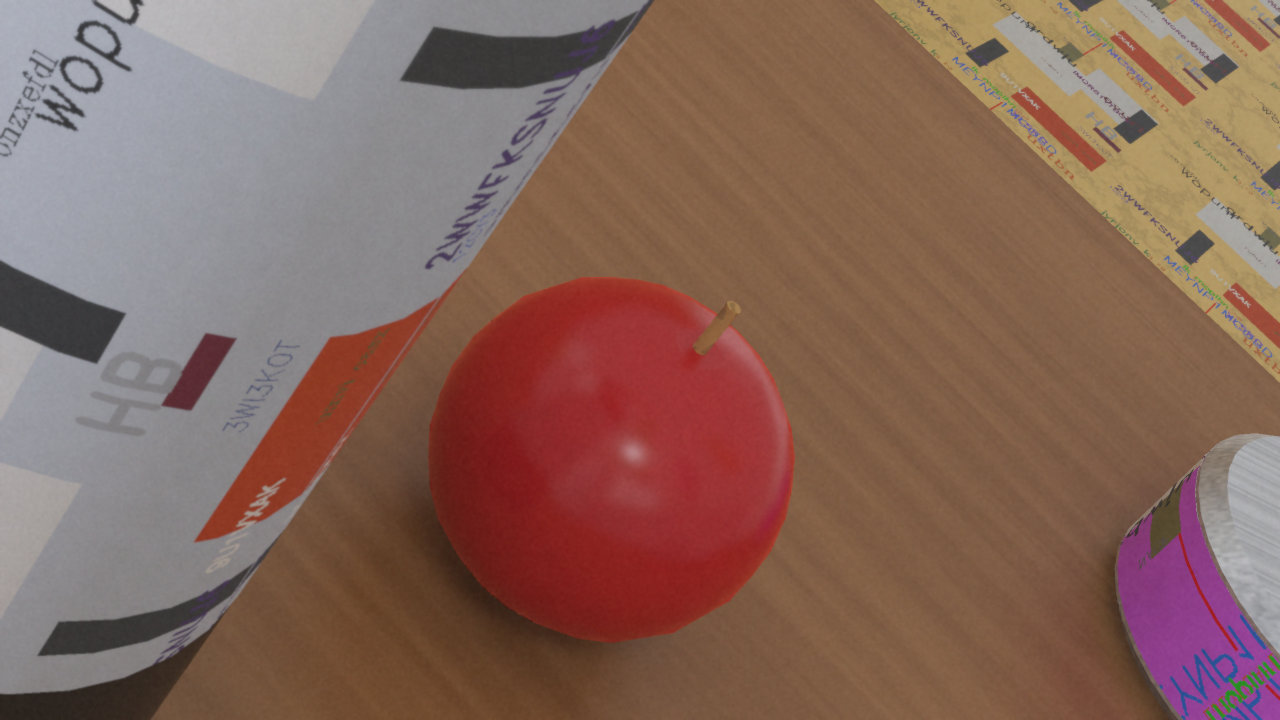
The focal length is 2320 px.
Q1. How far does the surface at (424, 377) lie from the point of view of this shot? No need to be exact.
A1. 0.41 m

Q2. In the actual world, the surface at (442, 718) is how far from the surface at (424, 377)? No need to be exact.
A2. 0.07 m

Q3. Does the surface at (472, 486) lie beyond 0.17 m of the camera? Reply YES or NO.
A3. YES

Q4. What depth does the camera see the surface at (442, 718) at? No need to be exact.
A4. 0.36 m

